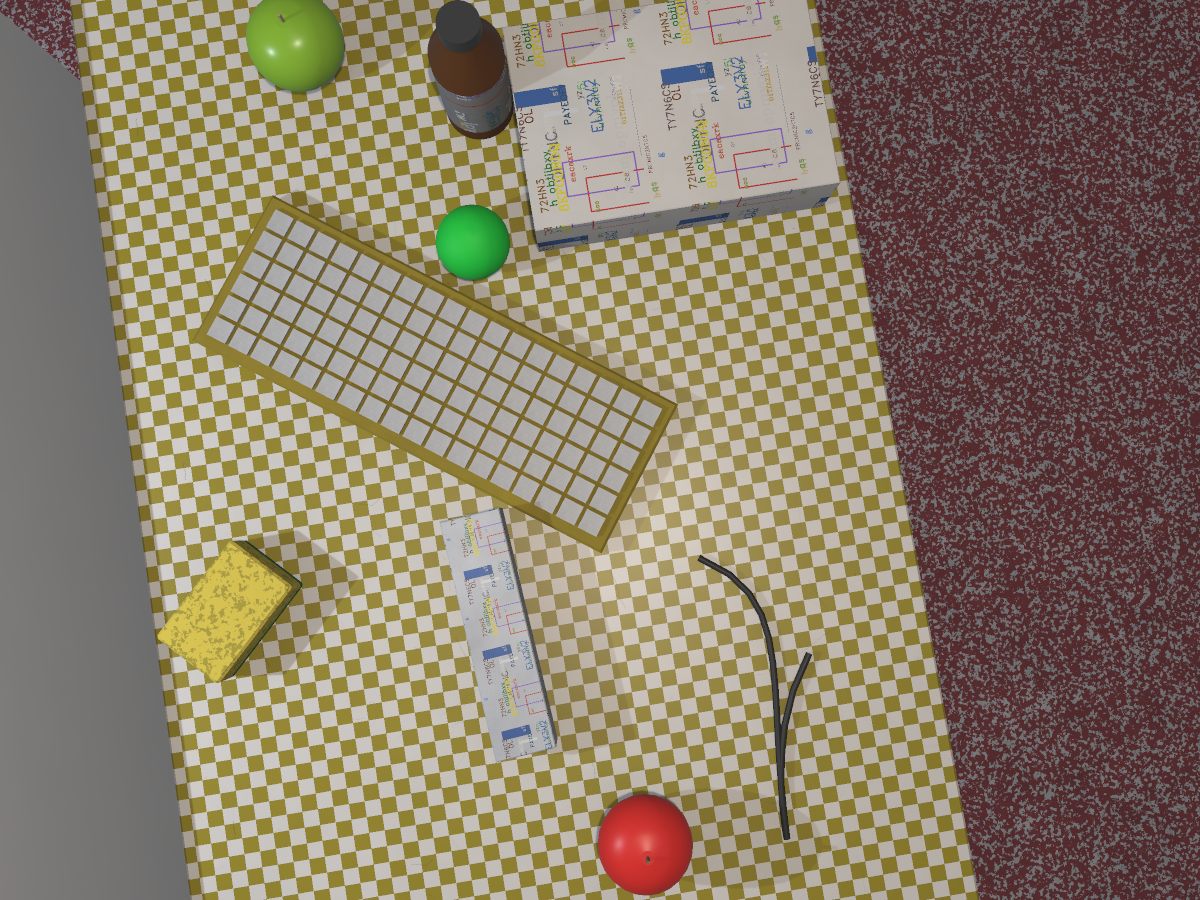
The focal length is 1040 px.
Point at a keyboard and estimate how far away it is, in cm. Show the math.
Location: (436, 373)
Endpoints: (233, 267), (639, 478)
Apparent size = √((639 − 233)² + (478 − 267)²) = 458 px
Physical size ≈ 35.6 cm
Depth = focal length × physical size ÷ apparent size = 1040 × 35.6 ÷ 458 = 80.8 cm
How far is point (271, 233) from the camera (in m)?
0.81
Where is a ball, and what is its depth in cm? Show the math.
Location: (472, 242)
Endpoints: (446, 215), (499, 268)
Apparent size = √((499 − 446)² + (268 − 215)²) = 75 px
Physical size ≈ 5.5 cm
Depth = focal length × physical size ÷ apparent size = 1040 × 5.5 ÷ 75 = 76.3 cm
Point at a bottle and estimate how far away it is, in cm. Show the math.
Location: (470, 71)
Endpoints: (435, 78), (505, 60)
Apparent size = √((505 − 435)² + (78 − 60)²) = 72 px
Physical size ≈ 5.1 cm
Depth = focal length × physical size ÷ apparent size = 1040 × 5.1 ÷ 72 = 73.7 cm
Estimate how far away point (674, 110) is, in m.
0.77
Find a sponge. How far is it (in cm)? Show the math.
Location: (229, 610)
Endpoints: (190, 662), (269, 559)
Apparent size = √((269 − 190)² + (662 − 559)²) = 130 px
Physical size ≈ 9.5 cm
Depth = focal length × physical size ÷ apparent size = 1040 × 9.5 ÷ 130 = 76.0 cm
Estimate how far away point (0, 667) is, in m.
0.84
